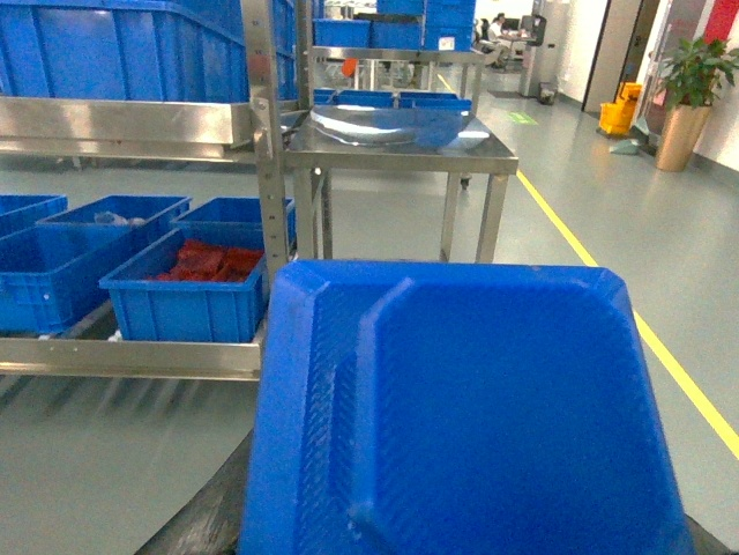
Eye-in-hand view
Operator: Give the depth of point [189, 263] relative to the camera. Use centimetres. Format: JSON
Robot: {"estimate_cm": 141}
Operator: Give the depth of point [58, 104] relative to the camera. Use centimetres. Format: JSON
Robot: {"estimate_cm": 82}
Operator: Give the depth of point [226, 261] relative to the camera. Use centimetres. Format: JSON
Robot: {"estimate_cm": 142}
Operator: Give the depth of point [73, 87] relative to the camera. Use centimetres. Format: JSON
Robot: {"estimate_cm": 82}
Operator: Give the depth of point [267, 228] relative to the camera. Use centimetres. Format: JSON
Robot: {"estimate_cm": 110}
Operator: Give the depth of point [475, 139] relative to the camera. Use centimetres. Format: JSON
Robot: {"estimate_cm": 124}
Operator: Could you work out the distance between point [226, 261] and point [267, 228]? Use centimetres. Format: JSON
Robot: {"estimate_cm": 39}
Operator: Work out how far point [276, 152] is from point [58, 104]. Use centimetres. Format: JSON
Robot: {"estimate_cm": 39}
